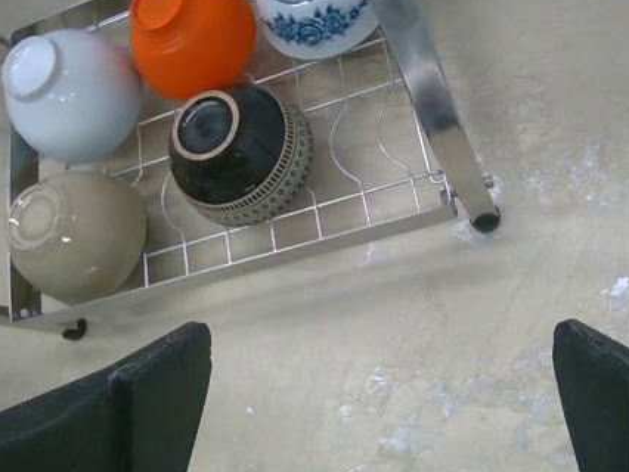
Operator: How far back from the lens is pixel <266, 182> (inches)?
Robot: 16.6 inches or so.
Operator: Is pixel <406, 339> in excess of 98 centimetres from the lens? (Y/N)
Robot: N.
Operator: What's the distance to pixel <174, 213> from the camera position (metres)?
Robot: About 0.549 metres.
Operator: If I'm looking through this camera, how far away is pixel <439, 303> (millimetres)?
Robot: 430 millimetres.
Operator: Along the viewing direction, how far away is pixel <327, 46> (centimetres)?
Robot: That's 46.0 centimetres.
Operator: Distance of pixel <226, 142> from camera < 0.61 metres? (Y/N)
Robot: Y.
